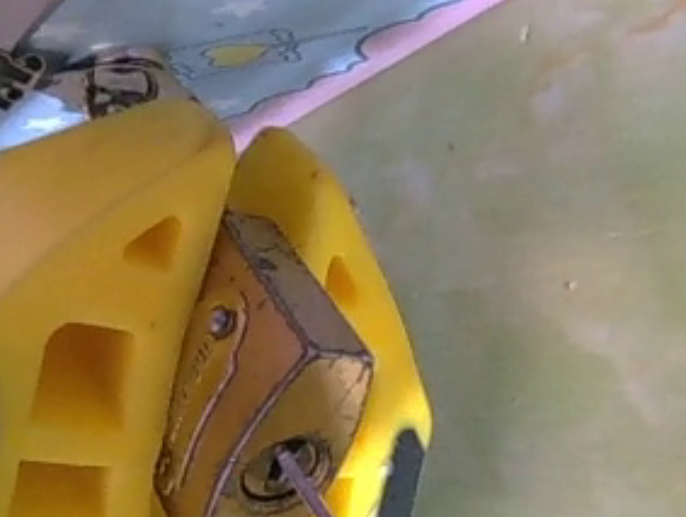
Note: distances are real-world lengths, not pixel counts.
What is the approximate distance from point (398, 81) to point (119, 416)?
0.083 meters

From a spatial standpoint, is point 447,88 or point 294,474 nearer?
point 294,474

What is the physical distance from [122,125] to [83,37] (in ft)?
0.084

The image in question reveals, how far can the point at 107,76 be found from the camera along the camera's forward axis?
134 mm

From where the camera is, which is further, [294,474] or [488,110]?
[488,110]

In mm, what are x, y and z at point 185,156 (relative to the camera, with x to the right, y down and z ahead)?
(-15, -10, 97)

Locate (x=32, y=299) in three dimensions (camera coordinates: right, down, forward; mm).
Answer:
(-28, 4, 89)

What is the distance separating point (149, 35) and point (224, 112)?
0.136ft

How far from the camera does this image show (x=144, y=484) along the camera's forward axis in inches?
3.81

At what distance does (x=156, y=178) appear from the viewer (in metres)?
0.095

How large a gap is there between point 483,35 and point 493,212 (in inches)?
1.01

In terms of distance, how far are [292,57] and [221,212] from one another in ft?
0.180

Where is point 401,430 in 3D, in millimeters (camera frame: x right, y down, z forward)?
(7, 22, 117)

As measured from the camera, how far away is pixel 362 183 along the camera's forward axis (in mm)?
169

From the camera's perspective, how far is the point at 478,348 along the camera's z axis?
0.146 metres

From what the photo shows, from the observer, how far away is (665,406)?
116 millimetres

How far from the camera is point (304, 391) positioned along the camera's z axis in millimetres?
86

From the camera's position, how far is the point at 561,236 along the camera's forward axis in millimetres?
130

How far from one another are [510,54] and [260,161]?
0.046 m

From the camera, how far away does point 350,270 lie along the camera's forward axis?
0.357 feet
